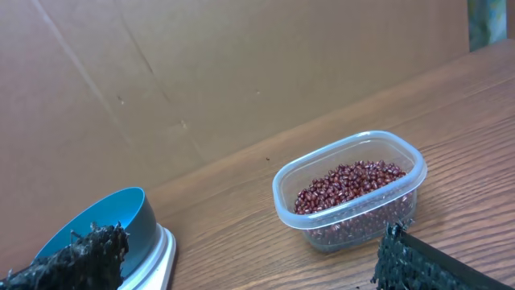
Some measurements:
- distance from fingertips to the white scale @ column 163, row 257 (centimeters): 33.0
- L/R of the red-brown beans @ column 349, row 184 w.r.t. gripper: right
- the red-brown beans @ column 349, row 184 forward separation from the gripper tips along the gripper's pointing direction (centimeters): 18.9
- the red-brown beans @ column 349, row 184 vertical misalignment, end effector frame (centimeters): 10.0 down
